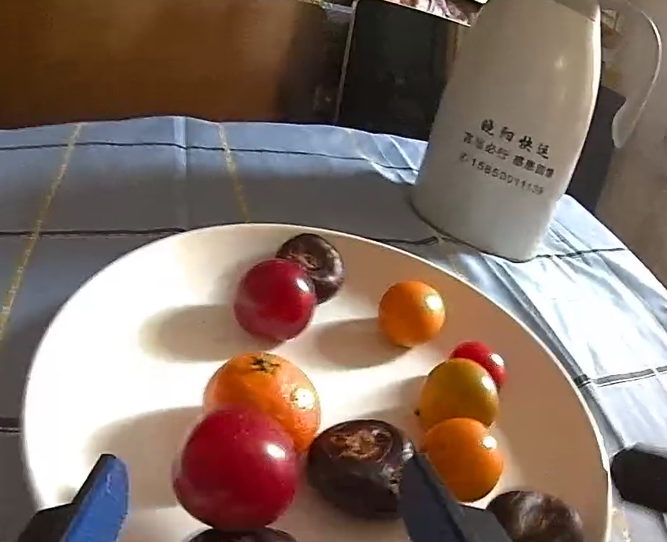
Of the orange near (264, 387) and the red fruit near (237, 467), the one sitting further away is the orange.
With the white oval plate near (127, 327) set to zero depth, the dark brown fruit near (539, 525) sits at -5.5 cm.
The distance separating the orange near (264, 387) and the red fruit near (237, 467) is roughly 4.4 cm.
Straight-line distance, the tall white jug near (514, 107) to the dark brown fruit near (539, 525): 31.7 cm.
